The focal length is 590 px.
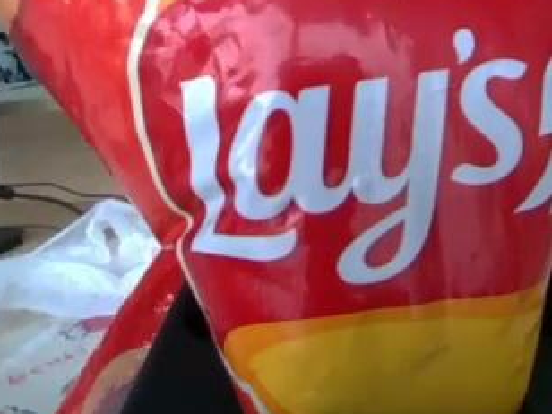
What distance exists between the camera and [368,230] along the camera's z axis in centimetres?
6.1

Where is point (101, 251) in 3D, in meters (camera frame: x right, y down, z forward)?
(-0.152, 0.039, 0.523)

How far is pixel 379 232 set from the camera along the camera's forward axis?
6.1 cm

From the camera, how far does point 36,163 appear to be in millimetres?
870

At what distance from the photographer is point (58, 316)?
1.673 feet

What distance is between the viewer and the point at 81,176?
831 mm

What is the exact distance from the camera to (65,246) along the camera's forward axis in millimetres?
530

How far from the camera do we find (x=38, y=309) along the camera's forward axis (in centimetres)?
51.7

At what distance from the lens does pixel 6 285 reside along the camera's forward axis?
51.3cm

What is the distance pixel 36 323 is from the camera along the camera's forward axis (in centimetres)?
50.5
